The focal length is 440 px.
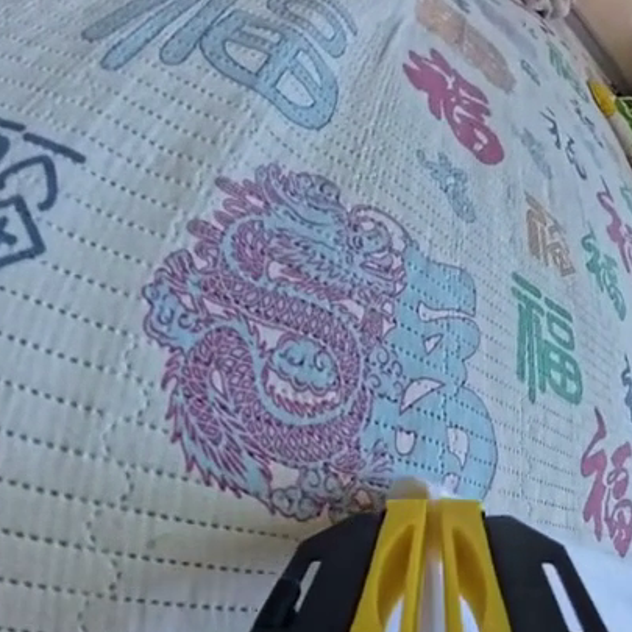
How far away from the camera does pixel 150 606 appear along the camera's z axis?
0.421 feet

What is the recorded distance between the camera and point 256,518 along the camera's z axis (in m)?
0.16

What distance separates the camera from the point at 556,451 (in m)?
0.29

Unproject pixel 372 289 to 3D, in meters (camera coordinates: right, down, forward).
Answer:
(0.030, -0.015, 0.246)

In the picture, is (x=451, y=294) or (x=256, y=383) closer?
(x=256, y=383)

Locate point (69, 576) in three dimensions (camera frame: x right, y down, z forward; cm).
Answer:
(-8.8, 7.5, 12.0)

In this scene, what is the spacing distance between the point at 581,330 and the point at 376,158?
256 mm

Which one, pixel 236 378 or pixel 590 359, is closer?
pixel 236 378

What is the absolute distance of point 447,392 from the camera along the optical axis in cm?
24.5

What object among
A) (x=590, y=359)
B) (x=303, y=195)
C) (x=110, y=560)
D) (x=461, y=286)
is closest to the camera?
(x=110, y=560)

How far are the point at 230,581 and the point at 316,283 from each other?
142 millimetres

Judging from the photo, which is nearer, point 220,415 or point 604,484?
point 220,415

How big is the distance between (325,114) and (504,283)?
7.14 inches

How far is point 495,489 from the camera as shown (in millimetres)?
236

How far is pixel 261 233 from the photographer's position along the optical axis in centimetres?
22.1

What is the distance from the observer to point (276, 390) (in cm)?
19.1

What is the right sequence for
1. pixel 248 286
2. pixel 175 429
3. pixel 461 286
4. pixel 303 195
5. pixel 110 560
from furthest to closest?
pixel 461 286, pixel 303 195, pixel 248 286, pixel 175 429, pixel 110 560

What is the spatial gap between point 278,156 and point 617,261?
52.1 centimetres

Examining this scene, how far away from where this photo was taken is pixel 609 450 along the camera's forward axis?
0.34 meters

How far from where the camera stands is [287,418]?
18.8cm

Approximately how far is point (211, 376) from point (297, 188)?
0.392ft

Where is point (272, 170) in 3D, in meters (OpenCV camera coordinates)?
(-0.025, -0.078, 0.242)

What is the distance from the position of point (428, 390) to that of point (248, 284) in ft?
0.36
